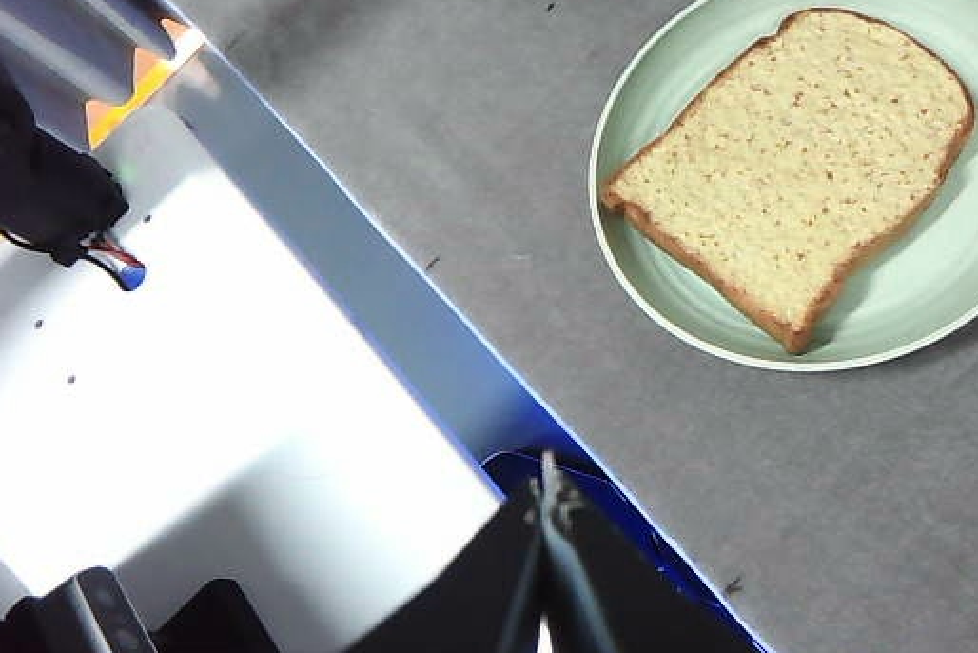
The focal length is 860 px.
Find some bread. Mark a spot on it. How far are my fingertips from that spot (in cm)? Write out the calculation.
Where the fingertips would meet: pixel (547, 500), depth ≈ 13.4 cm
Bread: pixel (809, 155), depth ≈ 38.3 cm
Ahead = object depth - fingertip depth = 38.3 - 13.4 = 24.9 cm
Right of the fingertips ≈ 11.7 cm
Down from the fingertips ≈ -10.6 cm
Distance = √(ahead² + right² + down²) = √(24.9² + 11.7² + (-10.6)²) = 29.5 cm
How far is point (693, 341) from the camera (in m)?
0.366
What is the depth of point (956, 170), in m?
0.372
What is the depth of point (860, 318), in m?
0.366
